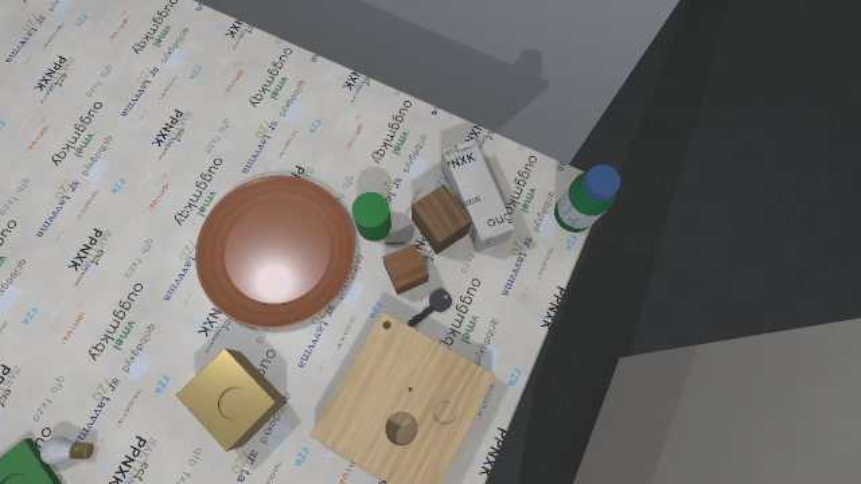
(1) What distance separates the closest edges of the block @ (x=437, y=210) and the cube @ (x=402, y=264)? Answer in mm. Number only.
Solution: 17
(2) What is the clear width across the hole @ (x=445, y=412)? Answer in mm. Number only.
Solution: 21
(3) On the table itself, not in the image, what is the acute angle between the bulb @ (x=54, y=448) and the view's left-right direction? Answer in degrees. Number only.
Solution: 1
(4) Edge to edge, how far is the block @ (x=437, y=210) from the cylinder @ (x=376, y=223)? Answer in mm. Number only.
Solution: 21
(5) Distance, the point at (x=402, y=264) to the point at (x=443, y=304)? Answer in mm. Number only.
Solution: 60
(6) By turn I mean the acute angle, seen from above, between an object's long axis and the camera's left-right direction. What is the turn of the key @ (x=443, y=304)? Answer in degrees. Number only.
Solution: 38
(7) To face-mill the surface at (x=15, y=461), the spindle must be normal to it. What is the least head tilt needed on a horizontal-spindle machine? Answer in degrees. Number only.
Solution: 90
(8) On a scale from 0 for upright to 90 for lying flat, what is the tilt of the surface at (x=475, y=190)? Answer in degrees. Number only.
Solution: 90
